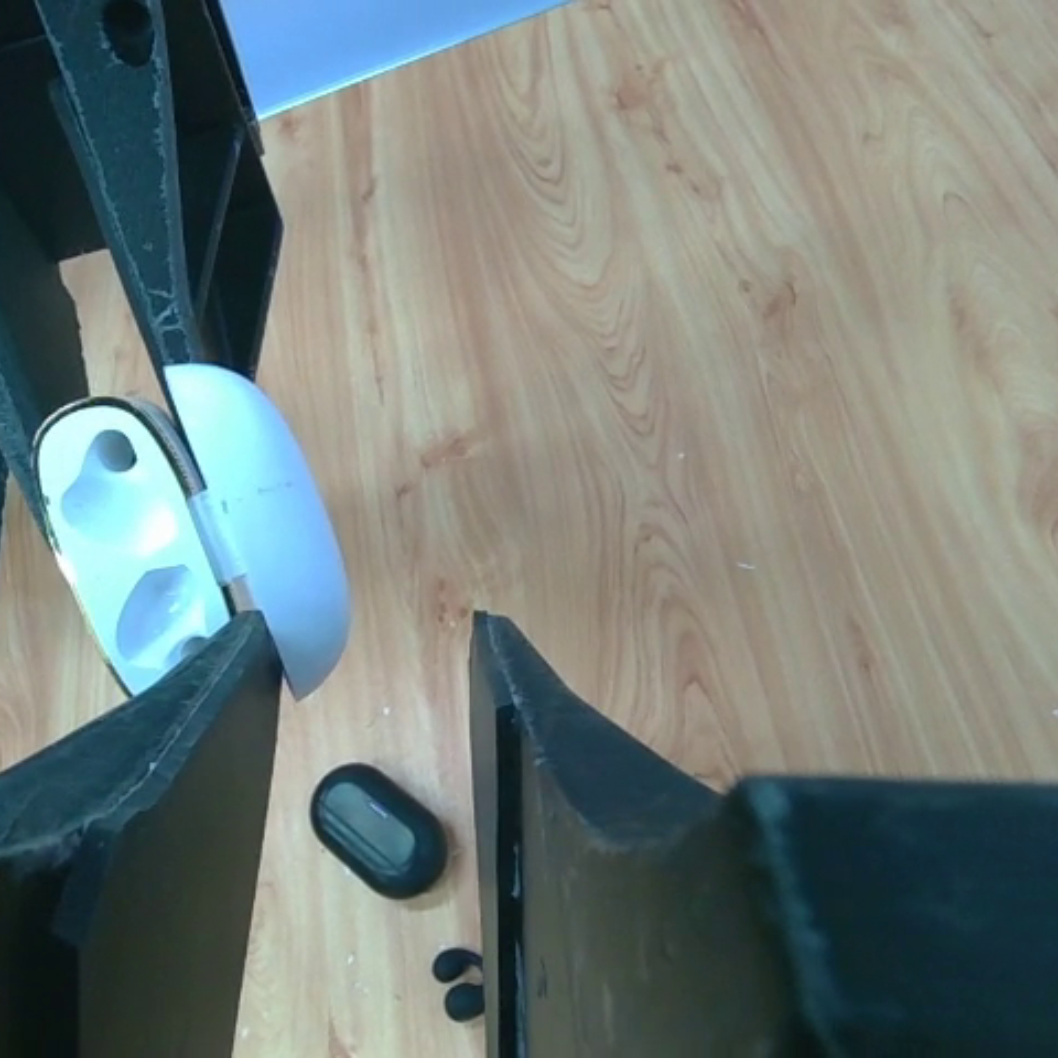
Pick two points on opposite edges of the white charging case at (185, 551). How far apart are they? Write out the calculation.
Real size ≈ 4.0 cm
Edges: (75, 594), (320, 499)
Apparent size = √((320 - 75)² + (594 - 499)²) = 263 px
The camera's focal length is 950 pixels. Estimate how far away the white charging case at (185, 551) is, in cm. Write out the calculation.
Distance = focal length × real size / apparent size = 950 × 4.0 / 263 = 14.4 cm
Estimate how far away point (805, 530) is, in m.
0.416
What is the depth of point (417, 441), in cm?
50.6
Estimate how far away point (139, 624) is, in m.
0.143
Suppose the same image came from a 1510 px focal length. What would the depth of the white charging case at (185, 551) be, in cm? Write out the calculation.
Distance = focal length × real size / apparent size = 1510 × 4.0 / 263 = 23.0 cm
